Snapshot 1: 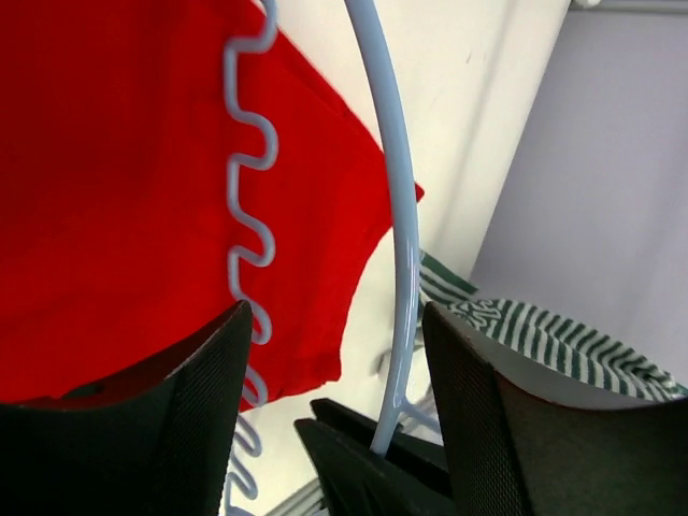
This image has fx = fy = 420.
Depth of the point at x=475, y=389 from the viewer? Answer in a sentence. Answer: It's roughly 94 mm from the lens.
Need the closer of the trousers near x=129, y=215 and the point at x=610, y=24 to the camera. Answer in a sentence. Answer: The trousers near x=129, y=215 are the nearer one.
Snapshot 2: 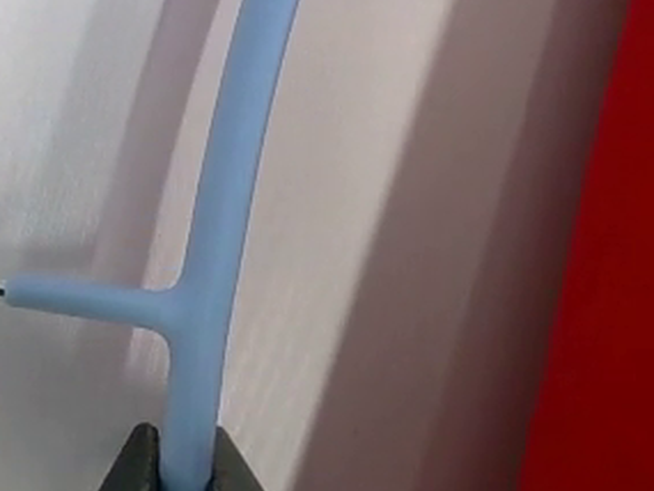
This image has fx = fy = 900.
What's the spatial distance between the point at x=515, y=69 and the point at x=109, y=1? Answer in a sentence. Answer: That's roughly 81 mm.
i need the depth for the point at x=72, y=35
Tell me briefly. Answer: Approximately 135 mm.
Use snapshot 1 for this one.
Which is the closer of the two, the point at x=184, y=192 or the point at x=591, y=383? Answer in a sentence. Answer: The point at x=184, y=192 is the nearer one.
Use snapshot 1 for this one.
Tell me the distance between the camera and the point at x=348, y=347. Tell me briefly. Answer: 437 mm or so.
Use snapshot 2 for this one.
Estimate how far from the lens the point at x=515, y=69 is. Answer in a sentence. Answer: The camera is 181 mm from the point at x=515, y=69.
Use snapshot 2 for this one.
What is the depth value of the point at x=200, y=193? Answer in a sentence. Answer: The depth is 140 mm.
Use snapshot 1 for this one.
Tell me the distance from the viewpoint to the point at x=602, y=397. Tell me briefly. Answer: Roughly 67 mm from the viewpoint.
